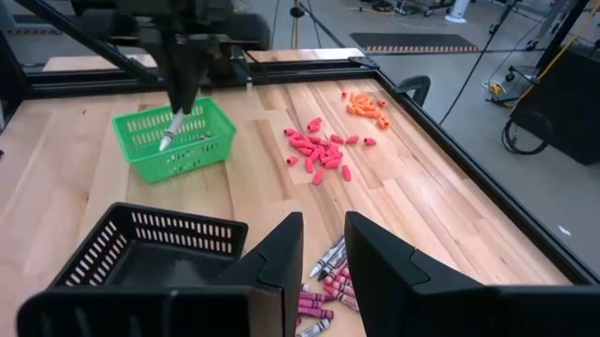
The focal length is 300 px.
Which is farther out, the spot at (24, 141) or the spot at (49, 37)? spot at (49, 37)
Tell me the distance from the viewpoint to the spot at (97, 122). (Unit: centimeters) 51.9
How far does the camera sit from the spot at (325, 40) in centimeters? 308.7
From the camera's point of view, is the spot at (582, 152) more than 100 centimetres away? Yes
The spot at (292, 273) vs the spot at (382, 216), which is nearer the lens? spot at (292, 273)
